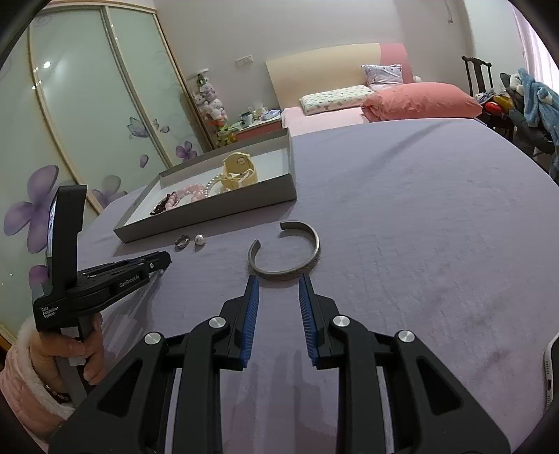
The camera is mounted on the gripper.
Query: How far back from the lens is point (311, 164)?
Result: roughly 31.4 centimeters
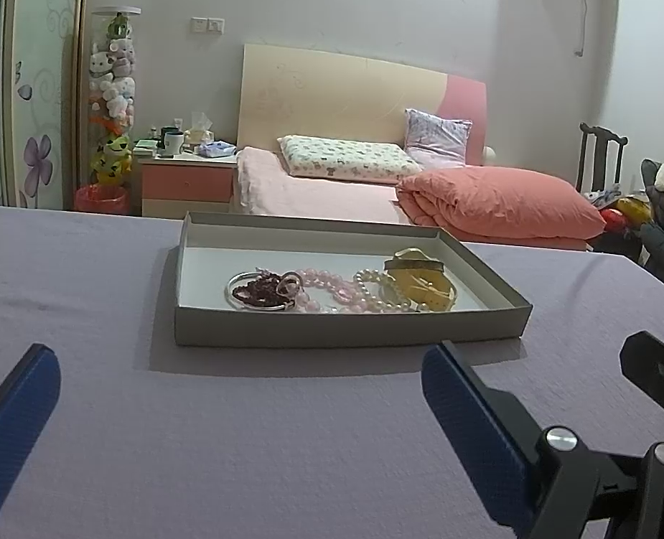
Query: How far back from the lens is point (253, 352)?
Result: roughly 32.8 centimeters
